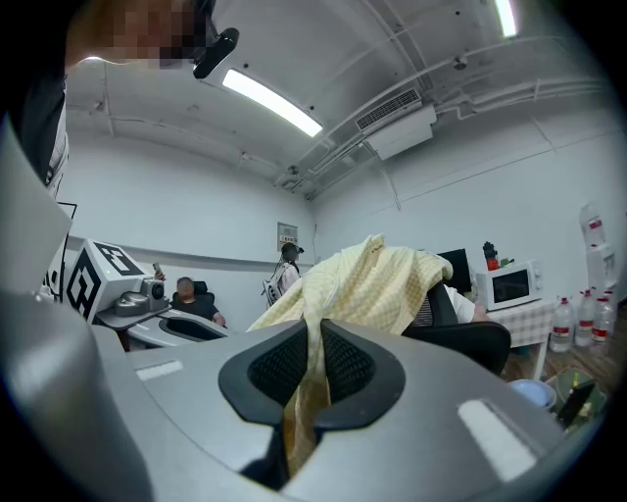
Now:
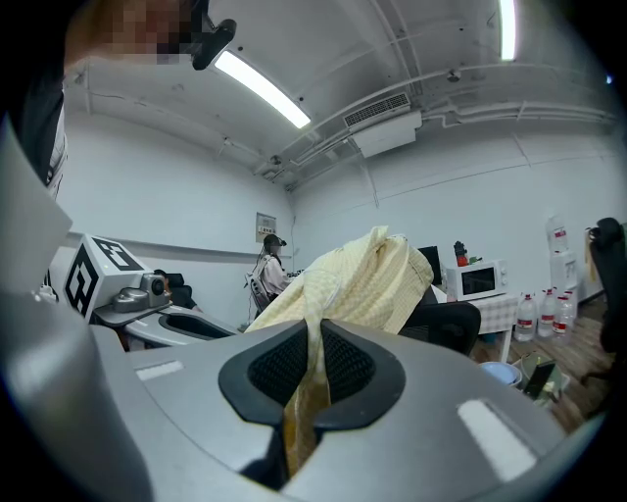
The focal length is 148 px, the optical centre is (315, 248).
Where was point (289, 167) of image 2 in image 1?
[307, 176]
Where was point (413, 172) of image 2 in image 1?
[434, 170]
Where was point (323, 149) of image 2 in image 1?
[339, 155]
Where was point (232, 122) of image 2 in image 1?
[248, 136]
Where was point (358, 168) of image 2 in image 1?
[376, 171]
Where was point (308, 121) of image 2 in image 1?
[320, 128]
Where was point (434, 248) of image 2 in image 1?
[462, 251]
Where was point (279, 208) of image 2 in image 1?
[300, 217]
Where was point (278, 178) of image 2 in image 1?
[298, 188]
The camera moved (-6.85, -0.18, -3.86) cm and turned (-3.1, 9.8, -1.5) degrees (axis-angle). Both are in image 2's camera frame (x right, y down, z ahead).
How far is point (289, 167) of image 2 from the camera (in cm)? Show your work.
In image 1: (307, 176)
Lens distortion: too large to triangulate
Depth ~ 267.8 cm
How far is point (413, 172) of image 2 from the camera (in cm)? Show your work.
In image 1: (434, 170)
Lens distortion: too large to triangulate
Depth ~ 189.9 cm
